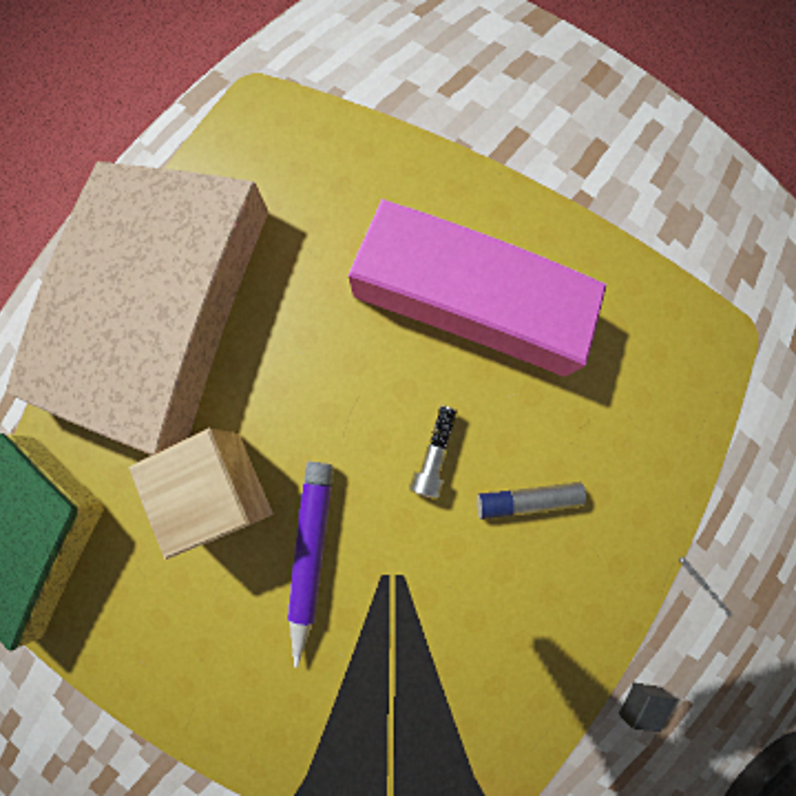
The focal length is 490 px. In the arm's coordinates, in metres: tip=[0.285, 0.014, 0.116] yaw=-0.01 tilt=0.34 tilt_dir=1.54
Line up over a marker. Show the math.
Marker: pixel (308, 553)
Spot straight below the gripper: (391, 534)
Gap right in the image ≈ -0.032 m
Gap up in the image ≈ -0.006 m
Image right, in the arm's axes = (cos(yaw), sin(yaw)) = (cos(-0.01), sin(-0.01)) = (1.000, -0.010)
Image up, in the arm's axes = (-sin(yaw), cos(yaw)) = (0.010, 1.000)
Move = gap right * image right + gap up * image up = -0.032 * (1.000, -0.010) + (-0.006) * (0.010, 1.000) = (-0.032, -0.006) m
Goal = tip + move = (0.285, 0.014) + (-0.032, -0.006) = (0.253, 0.008) m
Length of the move = sqrt((-0.032)^2 + (-0.006)^2) = 0.033 m
Lined up already (within 0.02 m)? 0.033 >= 0.02, so no
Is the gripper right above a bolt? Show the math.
Bolt: pixel (434, 456)
Spot straight below the gripper: (391, 534)
Gap right in the image ≈ 0.016 m
Gap up in the image ≈ 0.032 m
Image right, in the arm's axes = (cos(yaw), sin(yaw)) = (cos(-0.01), sin(-0.01)) = (1.000, -0.010)
Image up, in the arm's axes = (-sin(yaw), cos(yaw)) = (0.010, 1.000)
Move = gap right * image right + gap up * image up = 0.016 * (1.000, -0.010) + 0.032 * (0.010, 1.000) = (0.016, 0.032) m
Goal = tip + move = (0.285, 0.014) + (0.016, 0.032) = (0.301, 0.046) m
Length of the move = sqrt(0.016^2 + 0.032^2) = 0.036 m
Lined up (within 0.02 m)? 0.036 >= 0.02, so no
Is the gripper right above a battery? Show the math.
Battery: pixel (531, 500)
Spot straight below the gripper: (391, 534)
Gap right in the image ≈ 0.055 m
Gap up in the image ≈ 0.015 m
Image right, in the arm's axes = (cos(yaw), sin(yaw)) = (cos(-0.01), sin(-0.01)) = (1.000, -0.010)
Image up, in the arm's axes = (-sin(yaw), cos(yaw)) = (0.010, 1.000)
Move = gap right * image right + gap up * image up = 0.055 * (1.000, -0.010) + 0.015 * (0.010, 1.000) = (0.055, 0.014) m
Goal = tip + move = (0.285, 0.014) + (0.055, 0.014) = (0.340, 0.028) m
Length of the move = sqrt(0.055^2 + 0.014^2) = 0.057 m
Lined up (within 0.02 m)? 0.057 >= 0.02, so no
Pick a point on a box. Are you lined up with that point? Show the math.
Box: pixel (138, 301)
Spot straight below the gripper: (391, 534)
Gap right in the image ≈ -0.103 m
Gap up in the image ≈ 0.091 m
Image right, in the arm's axes = (cos(yaw), sin(yaw)) = (cos(-0.01), sin(-0.01)) = (1.000, -0.010)
Image up, in the arm's axes = (-sin(yaw), cos(yaw)) = (0.010, 1.000)
Move = gap right * image right + gap up * image up = -0.103 * (1.000, -0.010) + 0.091 * (0.010, 1.000) = (-0.102, 0.092) m
Goal = tip + move = (0.285, 0.014) + (-0.102, 0.092) = (0.183, 0.106) m
Length of the move = sqrt((-0.102)^2 + 0.092^2) = 0.137 m
Lined up (within 0.02 m)? 0.137 >= 0.02, so no
